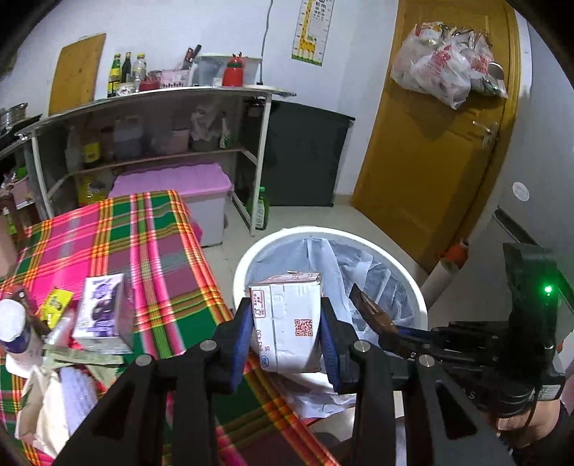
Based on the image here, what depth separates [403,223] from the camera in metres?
1.254

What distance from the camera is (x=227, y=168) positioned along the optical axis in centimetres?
123.9

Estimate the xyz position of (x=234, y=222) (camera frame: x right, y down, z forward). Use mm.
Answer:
(-274, -131, 1198)

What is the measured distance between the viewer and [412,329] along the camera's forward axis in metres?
0.165

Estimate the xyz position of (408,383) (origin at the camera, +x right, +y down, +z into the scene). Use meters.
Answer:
(0.046, 0.051, 0.061)

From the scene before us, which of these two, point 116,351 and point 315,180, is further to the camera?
point 315,180

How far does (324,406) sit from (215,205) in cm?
81.9

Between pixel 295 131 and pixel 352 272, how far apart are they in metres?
1.074

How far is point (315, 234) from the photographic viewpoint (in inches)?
13.20

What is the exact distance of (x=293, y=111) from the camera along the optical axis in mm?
1072

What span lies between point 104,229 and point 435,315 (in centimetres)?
94.0

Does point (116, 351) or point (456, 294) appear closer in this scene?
point (116, 351)

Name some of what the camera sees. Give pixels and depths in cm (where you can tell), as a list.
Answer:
- purple carton [100,308]: 13.5 cm
- yellow packet [55,303]
- white milk carton [287,322]: 10.5 cm
- white trash bin [251,258]: 26.2 cm
- white cup [11,321]
- plaid-clothed table [158,251]: 25.0 cm

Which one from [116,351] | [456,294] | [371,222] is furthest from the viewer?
[371,222]

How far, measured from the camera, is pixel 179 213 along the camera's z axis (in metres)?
0.324

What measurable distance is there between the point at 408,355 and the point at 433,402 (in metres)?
0.116

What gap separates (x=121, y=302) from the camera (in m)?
0.150

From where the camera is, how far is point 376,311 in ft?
0.606
